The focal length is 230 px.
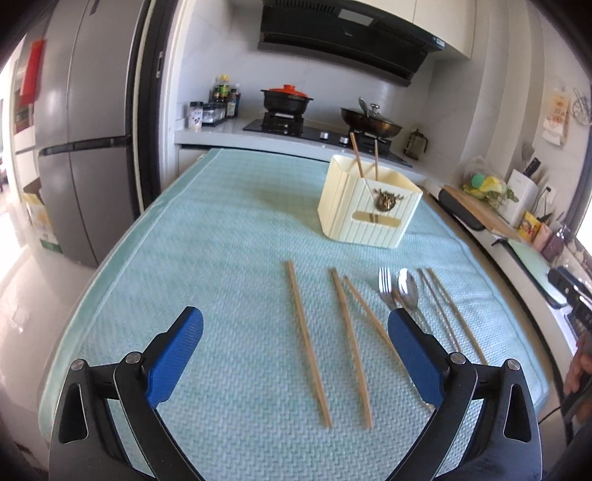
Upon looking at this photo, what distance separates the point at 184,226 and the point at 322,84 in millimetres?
1195

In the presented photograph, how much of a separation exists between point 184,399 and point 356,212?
354mm

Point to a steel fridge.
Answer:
(85, 147)

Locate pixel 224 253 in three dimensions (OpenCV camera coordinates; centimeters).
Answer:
(-10.2, 1.2, 32.5)

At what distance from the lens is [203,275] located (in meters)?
0.284

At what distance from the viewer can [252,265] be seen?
12.53 inches

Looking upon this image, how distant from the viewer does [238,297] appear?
0.882 feet

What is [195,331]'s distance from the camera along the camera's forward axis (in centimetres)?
10.1

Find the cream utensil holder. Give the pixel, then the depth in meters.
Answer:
(370,211), 0.366 meters

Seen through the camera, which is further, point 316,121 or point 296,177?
point 316,121

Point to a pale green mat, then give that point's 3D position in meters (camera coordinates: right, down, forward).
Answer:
(221, 229), at (-0.122, -0.025, 0.372)

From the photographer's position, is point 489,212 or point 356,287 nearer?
point 356,287

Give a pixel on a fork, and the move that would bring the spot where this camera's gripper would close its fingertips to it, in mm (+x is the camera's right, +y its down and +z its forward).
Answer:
[386, 286], offset (139, 28, 191)

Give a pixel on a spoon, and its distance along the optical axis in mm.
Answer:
(407, 291), 309 mm

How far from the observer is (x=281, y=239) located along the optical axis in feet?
1.246

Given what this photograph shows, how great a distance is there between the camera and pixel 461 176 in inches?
35.09

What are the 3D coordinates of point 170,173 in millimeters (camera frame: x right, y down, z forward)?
(-476, -276, 758)

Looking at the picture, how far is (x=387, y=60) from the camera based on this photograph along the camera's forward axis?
85.8 centimetres

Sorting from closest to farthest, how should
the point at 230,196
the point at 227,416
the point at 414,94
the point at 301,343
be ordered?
the point at 227,416 < the point at 301,343 < the point at 230,196 < the point at 414,94

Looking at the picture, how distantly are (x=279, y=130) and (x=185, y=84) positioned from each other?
1.718 ft

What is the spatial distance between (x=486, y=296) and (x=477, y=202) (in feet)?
1.709

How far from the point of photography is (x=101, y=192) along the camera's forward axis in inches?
29.15
